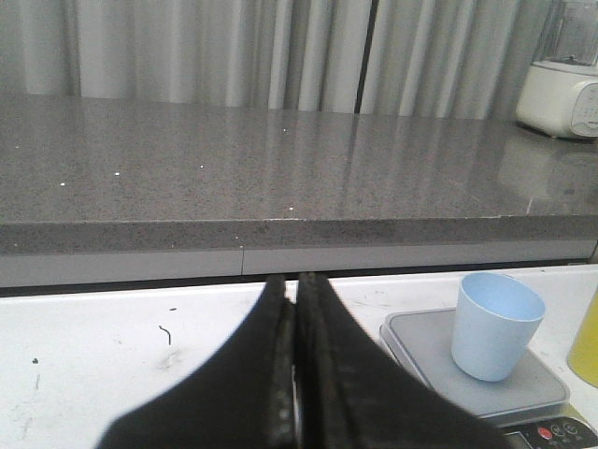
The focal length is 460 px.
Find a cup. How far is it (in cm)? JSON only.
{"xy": [489, 318], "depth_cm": 40.3}
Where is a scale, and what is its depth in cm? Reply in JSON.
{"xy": [526, 404], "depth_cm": 41.9}
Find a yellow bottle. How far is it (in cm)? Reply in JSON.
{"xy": [584, 350], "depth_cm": 50.8}
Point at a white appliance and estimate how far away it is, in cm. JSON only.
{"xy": [557, 105], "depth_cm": 115.9}
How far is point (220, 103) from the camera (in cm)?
117.8
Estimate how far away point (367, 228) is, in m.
0.625
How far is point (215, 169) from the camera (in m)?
0.737
